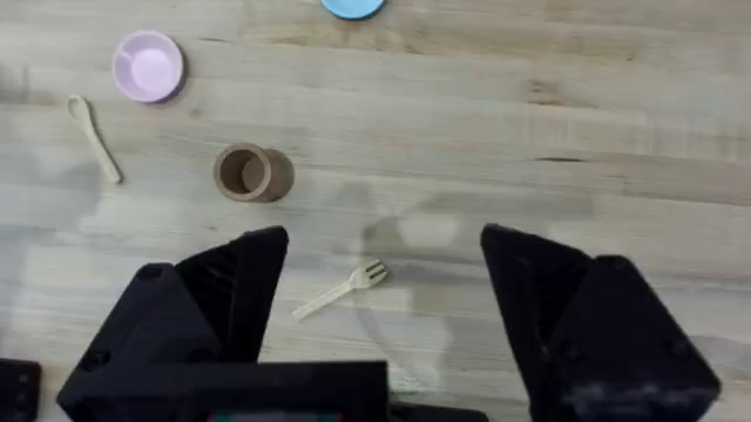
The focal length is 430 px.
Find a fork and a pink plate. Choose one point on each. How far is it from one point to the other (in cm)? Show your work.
Fork: at (371, 273), depth ≈ 46.2 cm
Pink plate: at (147, 63), depth ≈ 47.8 cm
Difference in the image plane ≈ 34.1 cm
Depth difference = 47.8 - 46.2 = 1.6 cm
Distance = √(difference in the image plane² + depth difference²) = √(34.1² + 1.6²) = 34.1 cm
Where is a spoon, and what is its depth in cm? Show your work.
Position in the image: (79, 110)
Edge pixels: (72, 97), (115, 183)
Size in the image = √((115 - 72)² + (183 - 97)²) = 96 px
Actual size ≈ 11.1 cm
Depth = focal length · actual size / size in the image = 430 · 11.1 / 96 = 49.7 cm
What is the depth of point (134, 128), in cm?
48.2
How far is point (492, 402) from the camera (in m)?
0.46
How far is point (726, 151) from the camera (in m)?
0.46
